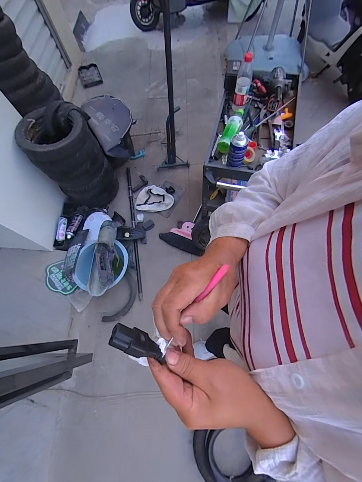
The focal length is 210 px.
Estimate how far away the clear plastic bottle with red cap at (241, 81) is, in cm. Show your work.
Endpoints: (248, 51), (239, 109)
Actual span ≈ 26.6 cm
Span in the image = √((248 − 239)² + (109 − 51)²) = 59 px
Depth = focal length × actual span / span in the image = 210 × 26.6 / 59 = 94.7 cm
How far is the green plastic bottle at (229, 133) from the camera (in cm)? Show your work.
Endpoints: (242, 109), (220, 152)
Actual span ≈ 21.5 cm
Span in the image = √((242 − 220)² + (152 − 109)²) = 48 px
Depth = focal length × actual span / span in the image = 210 × 21.5 / 48 = 94.1 cm
